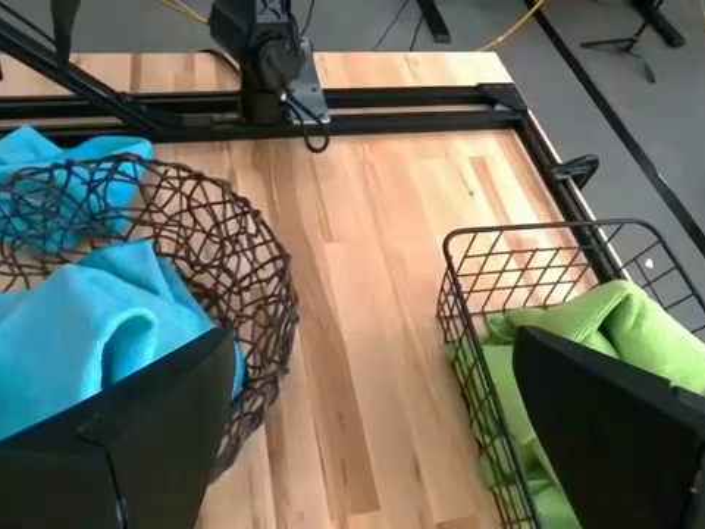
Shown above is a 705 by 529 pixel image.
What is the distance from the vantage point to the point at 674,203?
2.05 m

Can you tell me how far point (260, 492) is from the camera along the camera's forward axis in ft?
1.31

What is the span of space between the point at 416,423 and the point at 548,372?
38.2 cm

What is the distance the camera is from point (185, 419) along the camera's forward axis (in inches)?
3.03

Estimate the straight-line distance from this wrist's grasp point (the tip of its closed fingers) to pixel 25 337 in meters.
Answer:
0.29

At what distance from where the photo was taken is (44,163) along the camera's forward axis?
496mm

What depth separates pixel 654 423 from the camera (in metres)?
0.07

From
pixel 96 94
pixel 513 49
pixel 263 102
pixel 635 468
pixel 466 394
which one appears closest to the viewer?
pixel 635 468

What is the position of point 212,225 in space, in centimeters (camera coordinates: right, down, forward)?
(-14.8, -4.1, 49.7)

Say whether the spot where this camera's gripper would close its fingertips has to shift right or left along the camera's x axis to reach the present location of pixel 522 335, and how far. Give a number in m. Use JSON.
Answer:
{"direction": "right", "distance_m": 0.030}

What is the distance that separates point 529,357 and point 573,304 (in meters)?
0.25

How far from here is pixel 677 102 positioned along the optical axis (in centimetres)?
248.1

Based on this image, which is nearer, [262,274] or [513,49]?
[262,274]

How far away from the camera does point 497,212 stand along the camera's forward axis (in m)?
0.62

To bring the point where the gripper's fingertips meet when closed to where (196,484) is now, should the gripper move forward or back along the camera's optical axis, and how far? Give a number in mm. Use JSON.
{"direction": "back", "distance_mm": 27}

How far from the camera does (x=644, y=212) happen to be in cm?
198.3

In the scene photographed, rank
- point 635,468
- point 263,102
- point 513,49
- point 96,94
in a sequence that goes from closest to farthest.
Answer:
point 635,468, point 96,94, point 263,102, point 513,49

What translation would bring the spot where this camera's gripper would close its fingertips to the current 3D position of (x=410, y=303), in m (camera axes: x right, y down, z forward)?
(0.056, 0.024, 0.414)

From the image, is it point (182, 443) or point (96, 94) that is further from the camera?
point (96, 94)

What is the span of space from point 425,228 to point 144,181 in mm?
333

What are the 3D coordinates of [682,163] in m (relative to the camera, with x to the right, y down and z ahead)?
(1.501, -0.459, 2.202)

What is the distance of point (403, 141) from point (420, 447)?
1.348 feet

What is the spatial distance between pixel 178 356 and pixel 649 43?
344.7 cm

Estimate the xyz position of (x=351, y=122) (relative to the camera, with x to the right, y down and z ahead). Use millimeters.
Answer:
(-1, -196, 658)

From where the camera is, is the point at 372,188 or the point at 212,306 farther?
the point at 372,188

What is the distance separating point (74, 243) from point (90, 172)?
8.8 cm

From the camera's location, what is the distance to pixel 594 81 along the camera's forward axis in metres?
2.49
